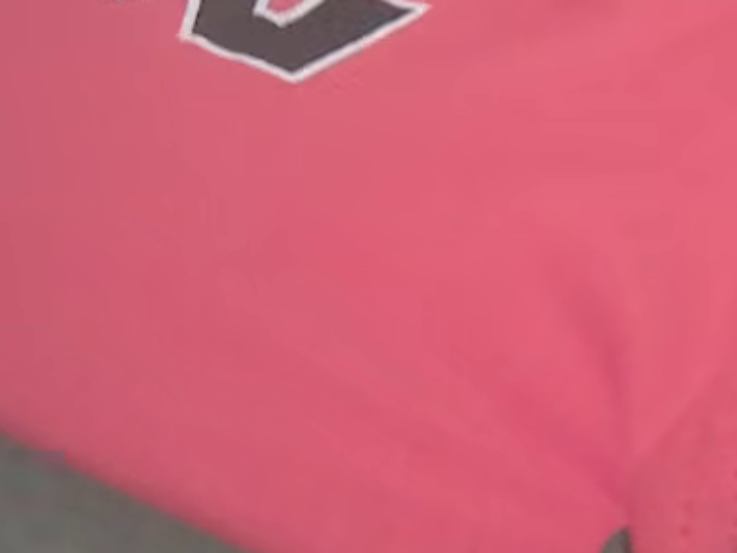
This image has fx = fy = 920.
The distance from the camera to the spot at pixel (296,248) is 18.8 cm.
Looking through the camera, the spot at pixel (643,64) is about 20.7 cm away.
The spot at pixel (488,142) sits 19.9 cm from the camera.
Seen from the camera, the spot at pixel (726,149) lies at a depth of 18.3 cm.
The depth of the spot at pixel (278,41) is 23.2 cm.
Measured in 3D, the distance from the spot at pixel (296,248) to the spot at pixel (376,92) is 4.6 cm.
The spot at pixel (616,28) lies at roughly 21.7 cm from the camera.
The estimated depth of the spot at pixel (376,92) from the camera is 21.6 cm.
